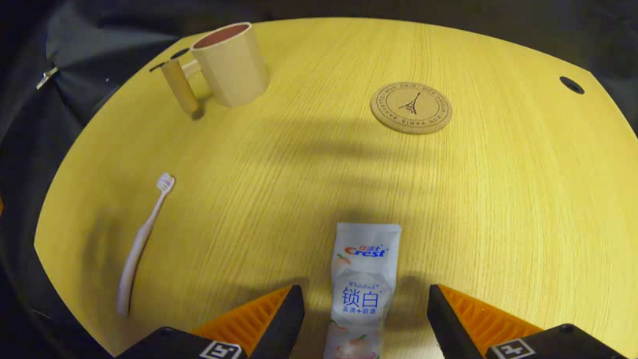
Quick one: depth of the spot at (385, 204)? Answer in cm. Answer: 20.7 centimetres
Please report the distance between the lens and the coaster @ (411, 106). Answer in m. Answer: 0.266 metres
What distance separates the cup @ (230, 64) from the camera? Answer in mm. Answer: 257 millimetres
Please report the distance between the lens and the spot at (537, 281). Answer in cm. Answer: 13.6 centimetres
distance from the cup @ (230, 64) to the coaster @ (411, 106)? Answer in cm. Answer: 22.0 centimetres
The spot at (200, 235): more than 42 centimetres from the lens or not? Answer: no
